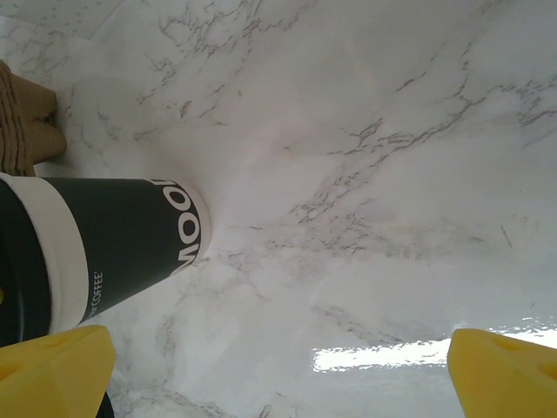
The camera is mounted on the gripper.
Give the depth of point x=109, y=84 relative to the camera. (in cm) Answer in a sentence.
From the viewpoint of this photo, point x=109, y=84 is 27.7cm away.
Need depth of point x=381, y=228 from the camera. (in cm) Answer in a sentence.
From where the picture was taken, point x=381, y=228 is about 17.3cm away.
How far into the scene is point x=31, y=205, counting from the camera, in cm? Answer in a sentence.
Measured from the camera, point x=31, y=205 is 14.3cm away.
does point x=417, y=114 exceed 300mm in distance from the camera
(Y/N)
N
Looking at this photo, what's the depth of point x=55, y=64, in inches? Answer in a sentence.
The estimated depth of point x=55, y=64 from the camera is 12.5in.
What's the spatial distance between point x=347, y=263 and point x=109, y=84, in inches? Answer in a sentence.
The straight-line distance between point x=347, y=263 and point x=109, y=84 is 9.4in.
